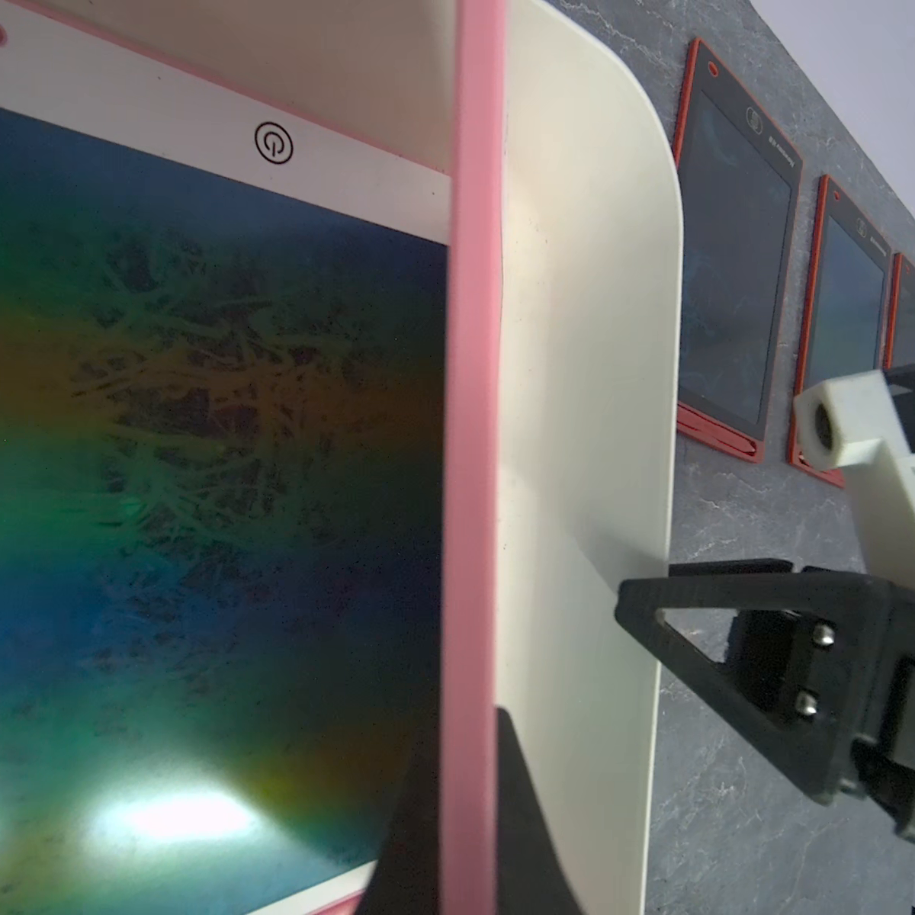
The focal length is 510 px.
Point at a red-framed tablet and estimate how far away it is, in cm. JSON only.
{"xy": [740, 166], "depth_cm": 34.7}
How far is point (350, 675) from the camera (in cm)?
19.7
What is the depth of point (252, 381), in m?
0.17
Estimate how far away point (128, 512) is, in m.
0.15
